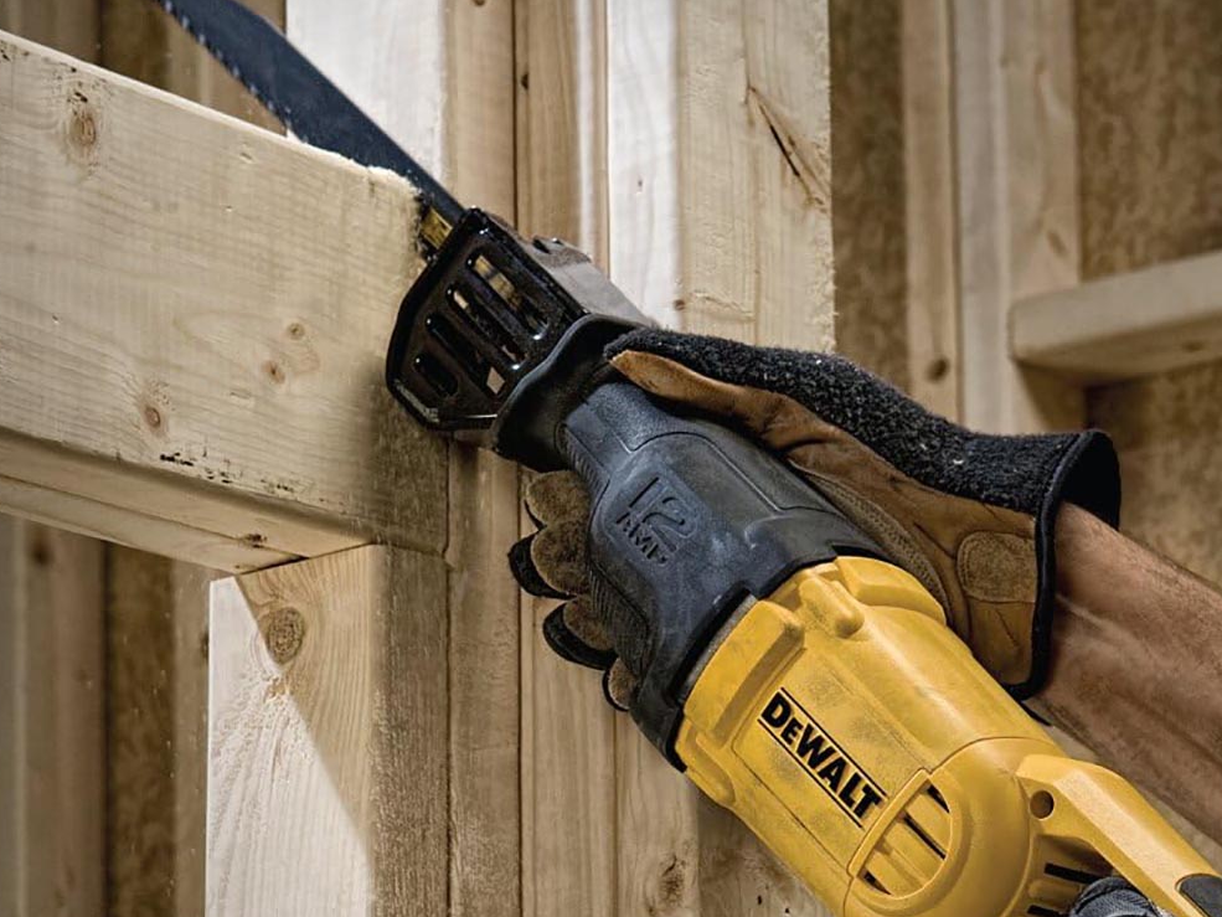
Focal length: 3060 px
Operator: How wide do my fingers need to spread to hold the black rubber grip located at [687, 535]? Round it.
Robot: The black rubber grip located at [687, 535]: about 9 cm.
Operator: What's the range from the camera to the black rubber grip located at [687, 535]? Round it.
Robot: 107 cm or so.
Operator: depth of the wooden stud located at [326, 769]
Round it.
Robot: 111 cm.
